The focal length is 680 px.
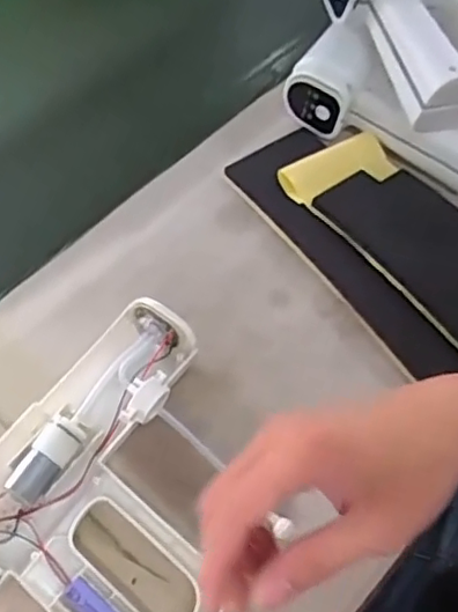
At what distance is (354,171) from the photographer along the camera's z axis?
59.6 centimetres

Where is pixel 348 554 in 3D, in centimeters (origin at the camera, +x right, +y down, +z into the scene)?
(5.1, 10.7, 29.7)

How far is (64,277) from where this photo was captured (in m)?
0.538

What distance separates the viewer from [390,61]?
557 millimetres

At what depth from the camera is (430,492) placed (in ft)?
1.017

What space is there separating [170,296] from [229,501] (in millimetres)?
250

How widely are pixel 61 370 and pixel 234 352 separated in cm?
13.0

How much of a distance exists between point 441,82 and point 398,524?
0.349 meters

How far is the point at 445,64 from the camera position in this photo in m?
0.526

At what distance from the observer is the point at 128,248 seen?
0.563 m

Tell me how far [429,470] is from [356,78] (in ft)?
1.269

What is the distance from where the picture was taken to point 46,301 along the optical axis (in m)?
0.525

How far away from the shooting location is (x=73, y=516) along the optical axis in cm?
43.4

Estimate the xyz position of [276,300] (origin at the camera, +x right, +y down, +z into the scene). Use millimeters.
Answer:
(38, -5, 550)

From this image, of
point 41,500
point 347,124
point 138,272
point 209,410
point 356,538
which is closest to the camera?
point 356,538

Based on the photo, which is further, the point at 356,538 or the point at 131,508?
the point at 131,508

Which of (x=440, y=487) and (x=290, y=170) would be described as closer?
(x=440, y=487)

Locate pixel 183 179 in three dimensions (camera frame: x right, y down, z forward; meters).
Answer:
(-0.041, -0.113, 0.611)

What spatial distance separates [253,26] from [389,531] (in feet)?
3.308

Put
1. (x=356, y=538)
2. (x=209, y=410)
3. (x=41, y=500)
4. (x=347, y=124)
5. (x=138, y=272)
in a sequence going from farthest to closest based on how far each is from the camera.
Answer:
1. (x=347, y=124)
2. (x=138, y=272)
3. (x=209, y=410)
4. (x=41, y=500)
5. (x=356, y=538)

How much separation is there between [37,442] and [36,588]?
8.9cm

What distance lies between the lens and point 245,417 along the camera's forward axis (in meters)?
0.494

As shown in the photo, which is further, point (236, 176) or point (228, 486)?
point (236, 176)
